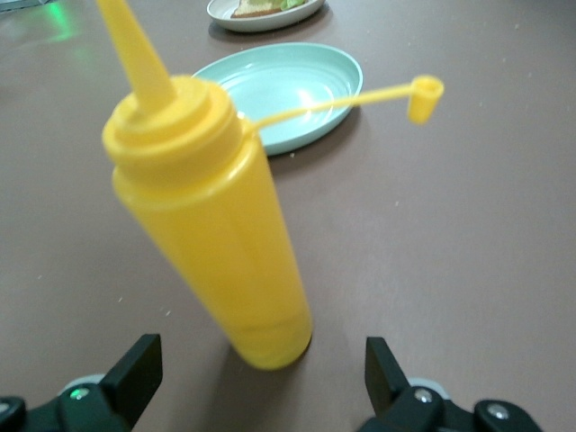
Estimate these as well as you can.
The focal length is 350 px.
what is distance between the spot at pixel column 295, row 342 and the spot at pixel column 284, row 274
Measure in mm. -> 57 mm
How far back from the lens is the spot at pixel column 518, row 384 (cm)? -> 16.9 cm
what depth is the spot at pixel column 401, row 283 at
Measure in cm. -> 21.4 cm
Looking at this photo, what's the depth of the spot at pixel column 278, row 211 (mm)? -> 121 mm
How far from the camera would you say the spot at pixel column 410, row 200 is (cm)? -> 25.7 cm
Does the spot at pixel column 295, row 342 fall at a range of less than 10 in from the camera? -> yes
